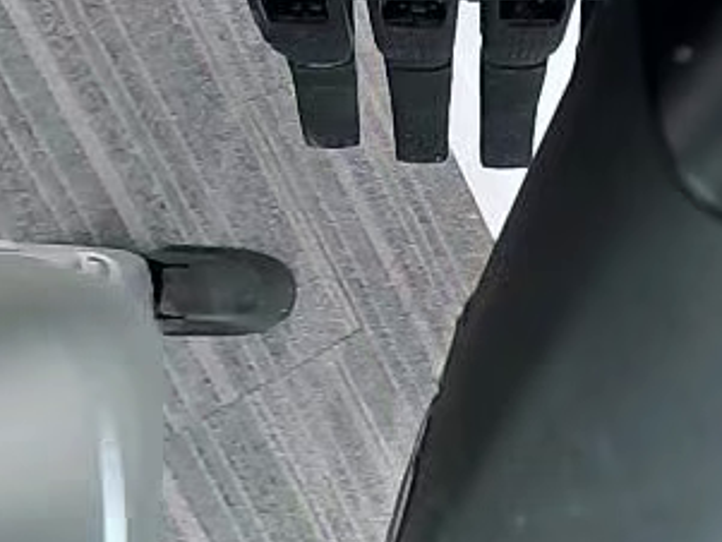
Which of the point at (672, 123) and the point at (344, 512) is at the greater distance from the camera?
The point at (344, 512)
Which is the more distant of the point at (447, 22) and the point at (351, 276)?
The point at (351, 276)
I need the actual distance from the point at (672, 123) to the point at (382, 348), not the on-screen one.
61.9 centimetres
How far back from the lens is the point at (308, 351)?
63.5 centimetres
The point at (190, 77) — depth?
61.1 centimetres
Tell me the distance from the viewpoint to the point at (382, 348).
65.2 centimetres
